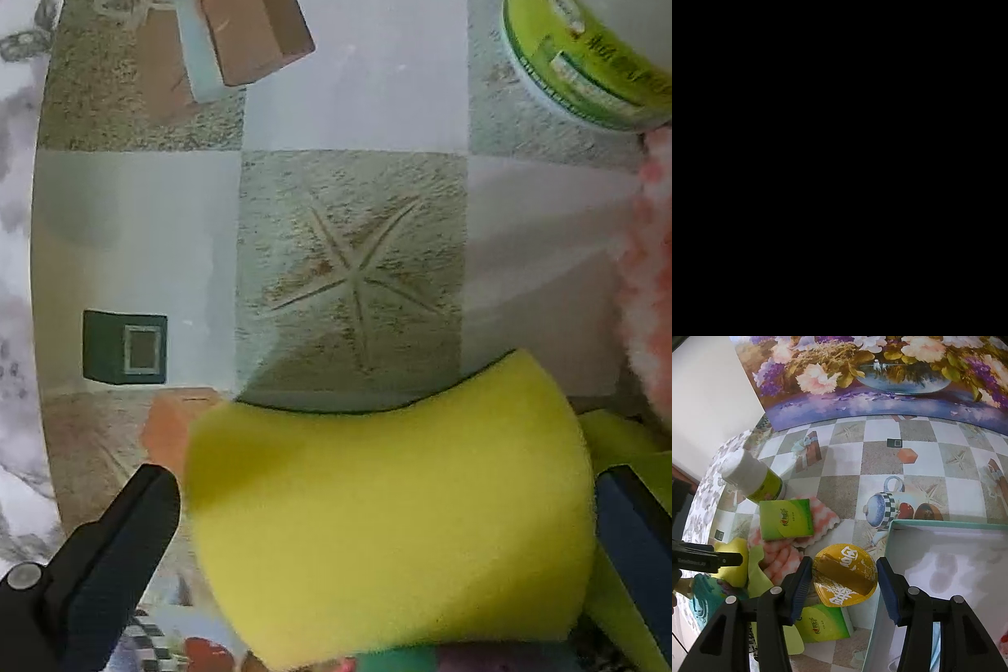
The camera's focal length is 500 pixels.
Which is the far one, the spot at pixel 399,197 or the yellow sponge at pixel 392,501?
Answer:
spot at pixel 399,197
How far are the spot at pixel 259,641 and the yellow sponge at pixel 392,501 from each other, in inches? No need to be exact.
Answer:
2
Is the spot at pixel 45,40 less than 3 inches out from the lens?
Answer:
no
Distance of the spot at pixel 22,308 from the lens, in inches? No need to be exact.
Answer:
6
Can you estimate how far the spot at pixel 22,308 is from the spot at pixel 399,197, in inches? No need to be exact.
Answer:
5
